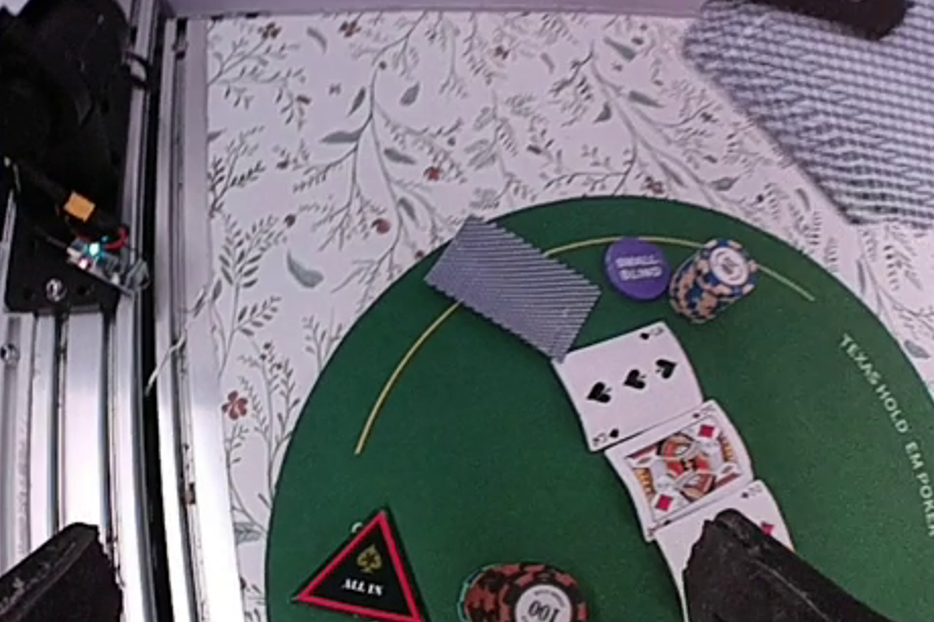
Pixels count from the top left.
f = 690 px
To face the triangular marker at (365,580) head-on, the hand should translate 15 mm to the left and 209 mm down.
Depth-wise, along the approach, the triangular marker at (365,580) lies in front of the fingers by 139 mm.
